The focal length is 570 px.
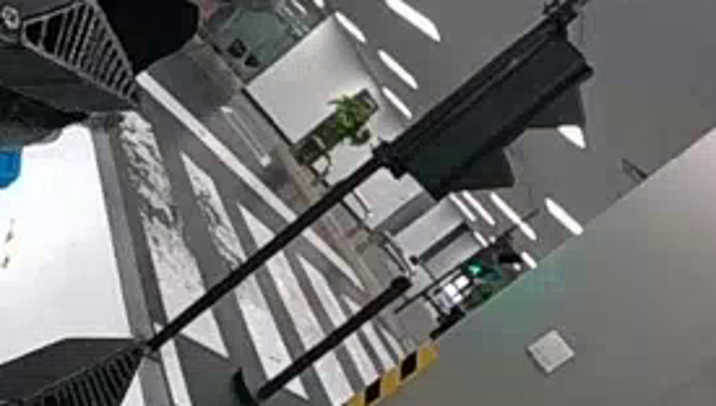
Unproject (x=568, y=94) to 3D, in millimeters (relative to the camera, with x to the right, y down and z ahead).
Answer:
(747, -384, 2051)

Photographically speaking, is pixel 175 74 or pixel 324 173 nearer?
pixel 175 74

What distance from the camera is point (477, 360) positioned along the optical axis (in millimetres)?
2252

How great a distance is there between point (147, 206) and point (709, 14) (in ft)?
9.61

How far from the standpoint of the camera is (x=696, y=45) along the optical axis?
112.49 inches

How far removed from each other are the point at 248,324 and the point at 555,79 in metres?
2.09

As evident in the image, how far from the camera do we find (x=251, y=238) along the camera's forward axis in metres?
4.53

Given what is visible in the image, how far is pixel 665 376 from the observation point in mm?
1911

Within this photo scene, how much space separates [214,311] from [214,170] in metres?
2.40

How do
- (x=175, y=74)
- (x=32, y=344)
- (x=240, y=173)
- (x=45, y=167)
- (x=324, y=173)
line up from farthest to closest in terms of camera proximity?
(x=324, y=173) → (x=175, y=74) → (x=240, y=173) → (x=45, y=167) → (x=32, y=344)

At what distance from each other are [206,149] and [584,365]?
4.20 m

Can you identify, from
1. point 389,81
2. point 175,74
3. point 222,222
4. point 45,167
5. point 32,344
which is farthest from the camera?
point 389,81

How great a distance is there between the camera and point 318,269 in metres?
6.05

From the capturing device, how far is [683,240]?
2.13 metres

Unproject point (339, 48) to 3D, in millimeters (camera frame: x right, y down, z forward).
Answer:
(-277, -2250, 8283)

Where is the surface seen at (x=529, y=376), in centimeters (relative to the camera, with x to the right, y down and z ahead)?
(64.0, 65.0, 212.3)

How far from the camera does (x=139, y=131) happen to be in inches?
155.26

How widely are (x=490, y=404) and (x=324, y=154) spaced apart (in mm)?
6786

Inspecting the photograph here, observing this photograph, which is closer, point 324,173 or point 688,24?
point 688,24

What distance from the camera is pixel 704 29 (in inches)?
107.95

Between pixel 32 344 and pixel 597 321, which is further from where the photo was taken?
pixel 597 321

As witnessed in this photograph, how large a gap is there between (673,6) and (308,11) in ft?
20.09

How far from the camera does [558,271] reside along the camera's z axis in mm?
2300
